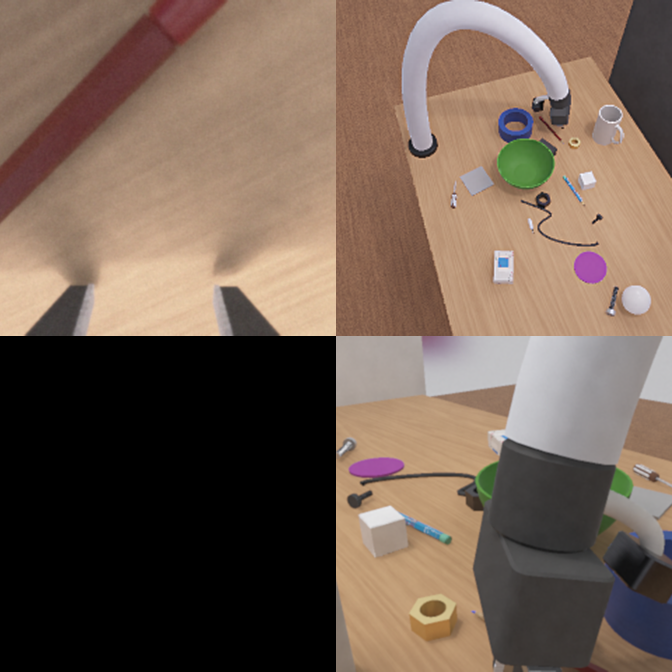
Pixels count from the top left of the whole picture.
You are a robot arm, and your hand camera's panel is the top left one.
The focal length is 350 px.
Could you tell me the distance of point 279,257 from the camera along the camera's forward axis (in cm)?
10.6

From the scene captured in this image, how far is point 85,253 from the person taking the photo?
9.6cm

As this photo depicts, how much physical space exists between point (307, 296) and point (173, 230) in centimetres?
5.6

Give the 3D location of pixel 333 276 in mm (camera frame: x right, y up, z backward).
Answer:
(53, -35, -113)

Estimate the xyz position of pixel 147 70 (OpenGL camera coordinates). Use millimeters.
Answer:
(-4, 18, -64)

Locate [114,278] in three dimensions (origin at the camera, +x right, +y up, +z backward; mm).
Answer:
(-16, -33, -102)

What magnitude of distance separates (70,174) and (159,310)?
0.186ft

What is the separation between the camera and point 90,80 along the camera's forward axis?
66 mm

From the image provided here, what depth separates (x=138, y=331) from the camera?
116mm

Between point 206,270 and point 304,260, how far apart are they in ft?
0.101

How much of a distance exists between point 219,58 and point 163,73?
1.2 cm

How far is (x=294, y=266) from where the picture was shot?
0.109 meters

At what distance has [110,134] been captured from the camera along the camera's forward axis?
0.079m

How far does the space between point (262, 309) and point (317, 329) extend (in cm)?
2.6

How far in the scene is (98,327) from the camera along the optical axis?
11.2 centimetres

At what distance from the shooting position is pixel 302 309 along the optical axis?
12.0 cm

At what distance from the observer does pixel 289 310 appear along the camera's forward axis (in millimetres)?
120
